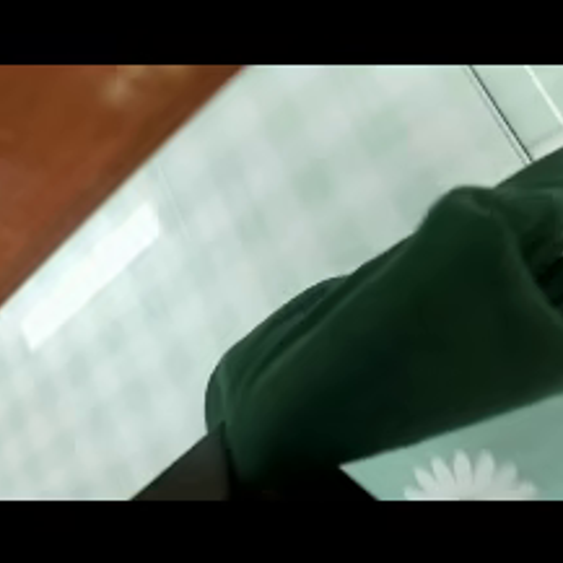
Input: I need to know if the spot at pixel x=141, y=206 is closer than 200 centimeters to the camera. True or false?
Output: true
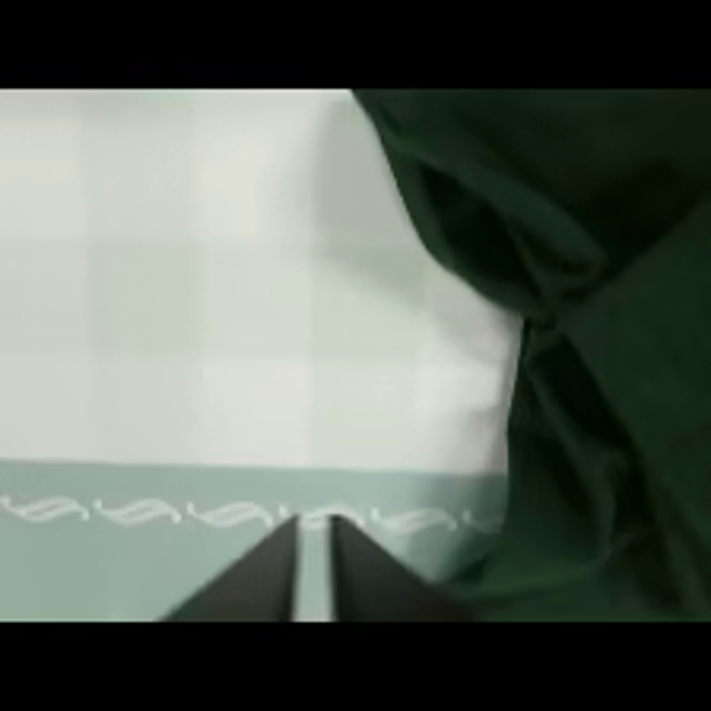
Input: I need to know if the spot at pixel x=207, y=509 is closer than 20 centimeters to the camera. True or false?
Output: false
